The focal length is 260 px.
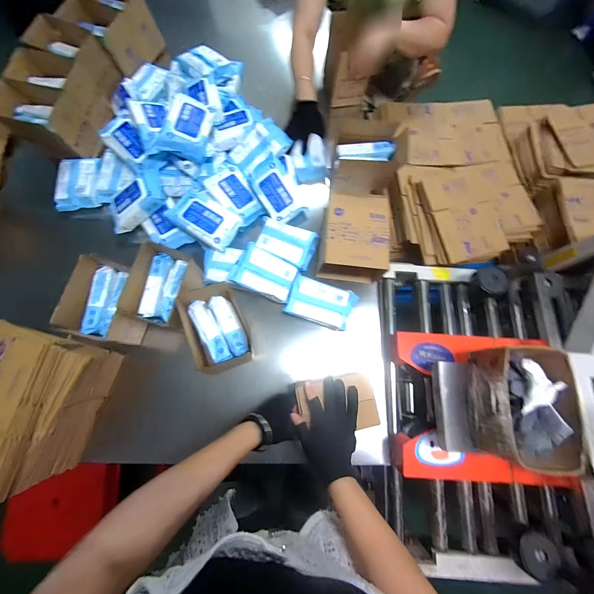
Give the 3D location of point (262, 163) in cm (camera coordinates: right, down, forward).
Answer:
(-9.6, -36.8, 72.5)

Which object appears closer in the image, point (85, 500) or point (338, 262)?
point (338, 262)

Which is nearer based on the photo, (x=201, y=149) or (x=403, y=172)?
(x=201, y=149)

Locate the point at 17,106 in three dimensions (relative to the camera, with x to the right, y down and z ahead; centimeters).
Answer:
(-76.7, -52.3, 72.2)

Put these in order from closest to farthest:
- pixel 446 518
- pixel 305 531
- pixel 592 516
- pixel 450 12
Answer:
pixel 305 531
pixel 592 516
pixel 446 518
pixel 450 12

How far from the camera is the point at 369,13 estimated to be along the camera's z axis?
2.674 feet

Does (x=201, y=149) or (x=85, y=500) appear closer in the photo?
(x=201, y=149)

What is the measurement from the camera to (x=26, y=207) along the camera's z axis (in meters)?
0.87

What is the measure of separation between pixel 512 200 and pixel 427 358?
68.7 centimetres

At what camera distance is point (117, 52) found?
0.82 metres

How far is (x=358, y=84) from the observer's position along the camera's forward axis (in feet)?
2.82

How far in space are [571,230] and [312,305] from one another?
0.79m

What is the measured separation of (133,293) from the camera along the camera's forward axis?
1.839 ft

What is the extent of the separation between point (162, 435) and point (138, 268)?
0.39 meters

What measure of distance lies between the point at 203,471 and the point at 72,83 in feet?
3.33

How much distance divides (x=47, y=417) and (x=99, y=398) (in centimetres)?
12.3

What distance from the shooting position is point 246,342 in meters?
0.55

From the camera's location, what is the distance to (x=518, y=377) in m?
0.47

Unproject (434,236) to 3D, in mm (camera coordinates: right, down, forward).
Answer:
(395, -175, 759)

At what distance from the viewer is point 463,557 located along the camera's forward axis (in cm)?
59.3

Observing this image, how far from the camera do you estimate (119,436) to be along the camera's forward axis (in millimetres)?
600

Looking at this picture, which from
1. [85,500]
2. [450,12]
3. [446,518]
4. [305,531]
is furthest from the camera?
[85,500]

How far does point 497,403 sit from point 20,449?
83.5 cm
